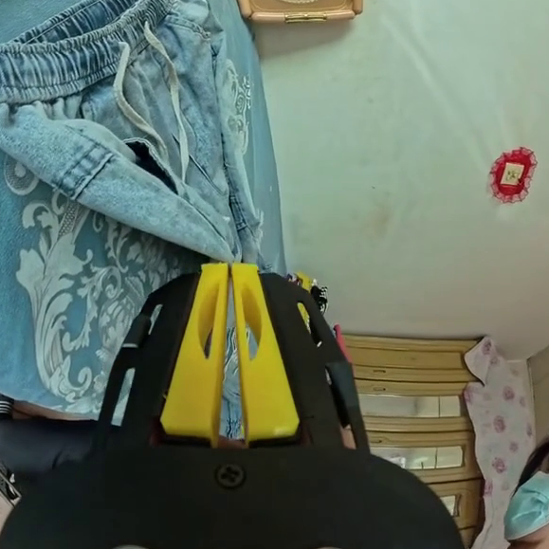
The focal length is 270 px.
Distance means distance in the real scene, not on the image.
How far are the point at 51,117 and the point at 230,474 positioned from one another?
0.841 feet

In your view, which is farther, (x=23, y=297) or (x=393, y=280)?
(x=393, y=280)

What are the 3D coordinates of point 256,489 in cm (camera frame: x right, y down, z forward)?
(-0.2, 4.5, 4.5)

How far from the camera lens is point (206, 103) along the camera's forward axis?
14.52 inches

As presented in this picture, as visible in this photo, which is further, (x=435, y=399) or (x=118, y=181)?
(x=435, y=399)

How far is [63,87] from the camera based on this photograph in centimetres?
14.0

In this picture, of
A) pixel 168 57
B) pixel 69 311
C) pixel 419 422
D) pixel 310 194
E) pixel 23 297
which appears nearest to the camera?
pixel 23 297

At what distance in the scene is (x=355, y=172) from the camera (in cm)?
112.3

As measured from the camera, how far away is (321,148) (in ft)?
3.483

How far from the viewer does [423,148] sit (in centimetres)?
97.3

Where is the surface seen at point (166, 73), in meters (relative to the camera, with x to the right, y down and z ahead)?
(-0.139, -0.282, 0.283)

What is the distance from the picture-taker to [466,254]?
4.439 feet

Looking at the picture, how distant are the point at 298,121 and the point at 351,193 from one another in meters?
0.422

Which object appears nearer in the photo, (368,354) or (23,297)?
(23,297)

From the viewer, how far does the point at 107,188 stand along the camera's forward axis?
0.179 meters

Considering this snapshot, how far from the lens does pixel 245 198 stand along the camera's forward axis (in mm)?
537

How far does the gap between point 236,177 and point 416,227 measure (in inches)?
44.73

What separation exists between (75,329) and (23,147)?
0.582 feet

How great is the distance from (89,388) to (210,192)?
36.6 centimetres

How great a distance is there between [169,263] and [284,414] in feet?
1.077

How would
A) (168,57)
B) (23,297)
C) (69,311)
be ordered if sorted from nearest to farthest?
1. (23,297)
2. (69,311)
3. (168,57)

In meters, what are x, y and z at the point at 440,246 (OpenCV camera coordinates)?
(0.941, -0.153, 1.351)

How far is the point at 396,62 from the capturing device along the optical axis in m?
0.734
